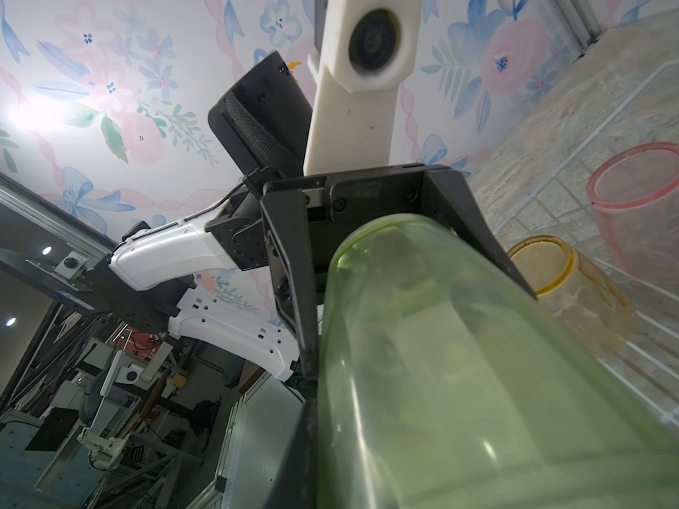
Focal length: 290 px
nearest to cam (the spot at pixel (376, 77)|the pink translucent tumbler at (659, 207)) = The spot at pixel (376, 77)
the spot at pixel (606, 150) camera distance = 40.8 centimeters
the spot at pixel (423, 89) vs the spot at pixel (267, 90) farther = The spot at pixel (423, 89)
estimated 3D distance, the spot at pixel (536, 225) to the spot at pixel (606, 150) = 12.6 centimeters
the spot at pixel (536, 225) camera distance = 42.9 centimeters
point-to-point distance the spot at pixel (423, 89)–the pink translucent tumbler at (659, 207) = 50.1 centimeters
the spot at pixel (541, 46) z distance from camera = 61.4 centimeters
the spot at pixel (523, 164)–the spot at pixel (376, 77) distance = 50.8 centimeters
